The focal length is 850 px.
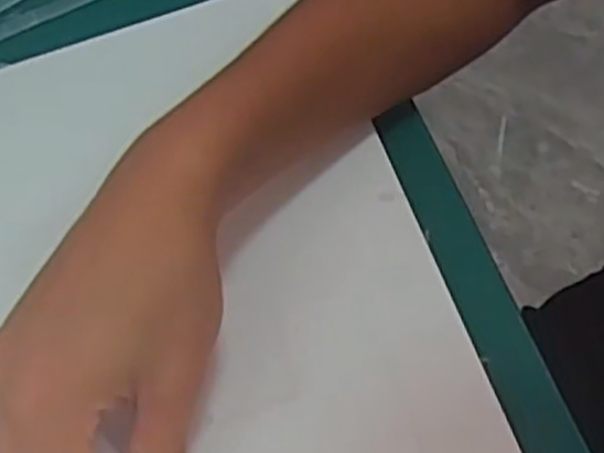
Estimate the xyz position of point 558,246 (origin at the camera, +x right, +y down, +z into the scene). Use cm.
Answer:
(35.2, 2.6, 116.8)

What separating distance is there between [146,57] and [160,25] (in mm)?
18

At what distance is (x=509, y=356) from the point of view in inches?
13.65

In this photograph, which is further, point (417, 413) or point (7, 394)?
point (417, 413)

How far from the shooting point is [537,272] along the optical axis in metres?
1.17

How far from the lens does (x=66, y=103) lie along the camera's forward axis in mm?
428

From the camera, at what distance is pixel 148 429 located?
0.981 ft

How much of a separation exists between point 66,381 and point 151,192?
6.7 centimetres

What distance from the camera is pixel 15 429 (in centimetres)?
27.7

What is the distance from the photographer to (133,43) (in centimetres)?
43.2

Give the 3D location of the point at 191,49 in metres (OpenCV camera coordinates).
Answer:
(-0.058, -0.094, 0.442)

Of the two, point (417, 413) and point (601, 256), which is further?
point (601, 256)

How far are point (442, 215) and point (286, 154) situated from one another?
0.08m

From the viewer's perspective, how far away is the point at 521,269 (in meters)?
1.17

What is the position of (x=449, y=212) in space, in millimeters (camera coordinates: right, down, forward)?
(66, -7, 380)

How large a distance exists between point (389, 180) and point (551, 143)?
38.27 inches

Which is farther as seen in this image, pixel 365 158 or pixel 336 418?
pixel 365 158

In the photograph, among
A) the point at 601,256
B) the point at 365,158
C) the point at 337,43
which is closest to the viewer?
the point at 337,43

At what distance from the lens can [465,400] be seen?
0.34 m

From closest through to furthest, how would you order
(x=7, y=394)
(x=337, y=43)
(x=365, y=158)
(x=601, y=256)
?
(x=7, y=394)
(x=337, y=43)
(x=365, y=158)
(x=601, y=256)

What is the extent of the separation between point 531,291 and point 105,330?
3.153ft

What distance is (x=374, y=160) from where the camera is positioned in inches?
15.15

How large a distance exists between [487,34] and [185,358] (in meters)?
0.21
